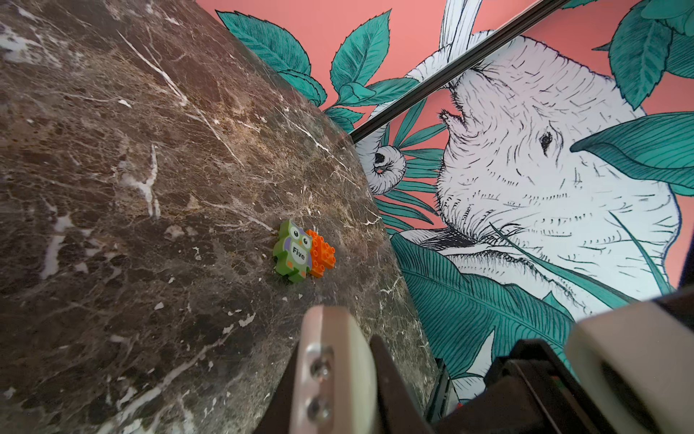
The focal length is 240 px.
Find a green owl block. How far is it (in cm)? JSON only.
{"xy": [295, 251], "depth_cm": 31.2}
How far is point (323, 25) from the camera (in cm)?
53.9
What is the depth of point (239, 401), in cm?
20.3
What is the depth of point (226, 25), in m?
0.465
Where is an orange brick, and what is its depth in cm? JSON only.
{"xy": [324, 252], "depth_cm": 36.8}
